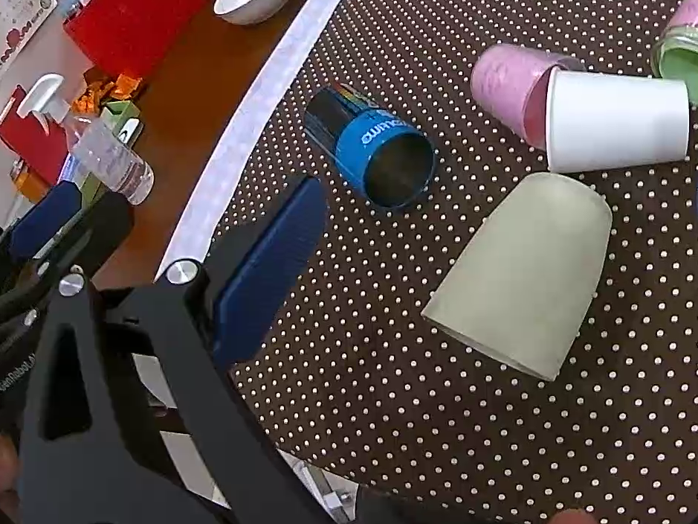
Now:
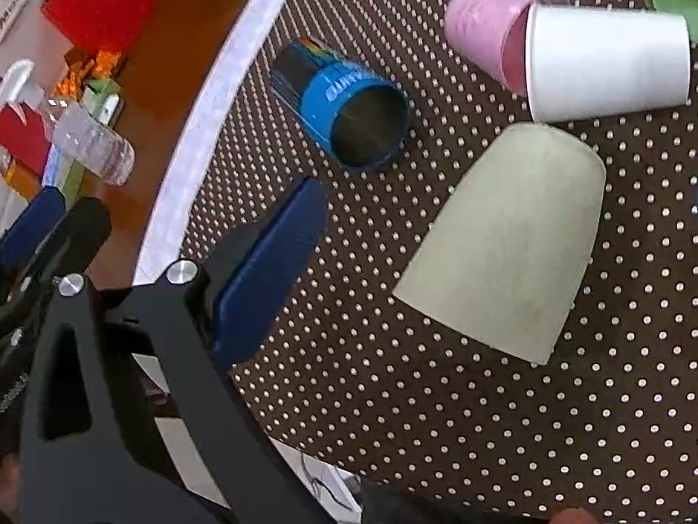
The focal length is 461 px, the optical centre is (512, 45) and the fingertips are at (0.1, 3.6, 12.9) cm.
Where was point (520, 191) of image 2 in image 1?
[536, 229]
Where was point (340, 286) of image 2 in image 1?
[365, 311]
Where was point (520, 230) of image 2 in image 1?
[535, 262]
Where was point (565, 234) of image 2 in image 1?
[575, 268]
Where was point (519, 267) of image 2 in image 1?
[534, 293]
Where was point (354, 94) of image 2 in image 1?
[387, 141]
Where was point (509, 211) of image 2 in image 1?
[527, 246]
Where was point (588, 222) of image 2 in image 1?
[595, 259]
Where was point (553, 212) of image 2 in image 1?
[565, 248]
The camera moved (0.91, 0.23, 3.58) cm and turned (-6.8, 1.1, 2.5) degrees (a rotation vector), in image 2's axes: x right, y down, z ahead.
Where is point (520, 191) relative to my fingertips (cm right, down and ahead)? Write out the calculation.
Same point in image 1: (536, 229)
Lens distortion: too large to triangulate
Depth ≈ 19.7 cm
Right of the camera ≈ 0.3 cm
Down from the camera ≈ 6.5 cm
Offset = (right, down, depth) - fingertips = (0.3, 6.5, 19.7) - (0.1, 3.6, 12.9) = (0.2, 2.9, 6.8) cm
Between the fingers? no
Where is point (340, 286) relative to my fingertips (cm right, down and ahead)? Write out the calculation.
Same point in image 1: (365, 311)
Lens distortion: too large to triangulate
Depth ≈ 25.5 cm
Right of the camera ≈ -11.3 cm
Down from the camera ≈ 15.7 cm
Offset = (right, down, depth) - fingertips = (-11.3, 15.7, 25.5) - (0.1, 3.6, 12.9) = (-11.4, 12.1, 12.6) cm
Between the fingers? no
